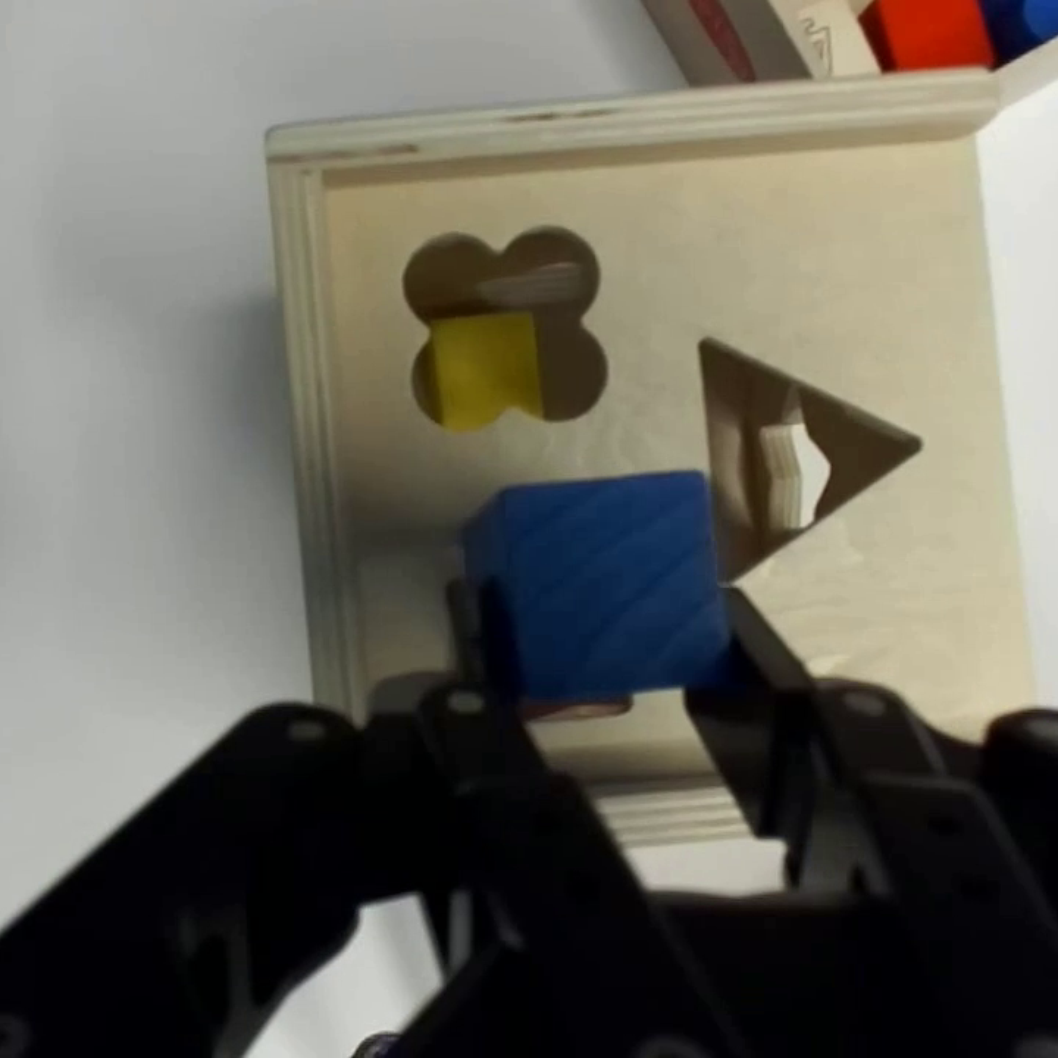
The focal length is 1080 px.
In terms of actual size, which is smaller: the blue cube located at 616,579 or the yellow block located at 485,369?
yellow block
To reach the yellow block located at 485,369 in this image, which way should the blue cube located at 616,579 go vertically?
up
